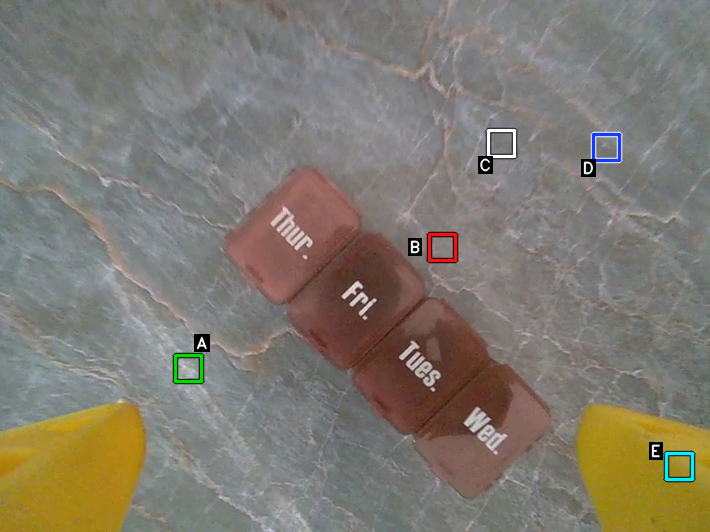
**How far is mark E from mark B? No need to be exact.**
~10 cm

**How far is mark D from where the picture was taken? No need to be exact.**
~16 cm

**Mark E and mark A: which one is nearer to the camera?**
mark E

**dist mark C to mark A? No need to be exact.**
~14 cm

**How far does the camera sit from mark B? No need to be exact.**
~16 cm

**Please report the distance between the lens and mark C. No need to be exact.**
~16 cm

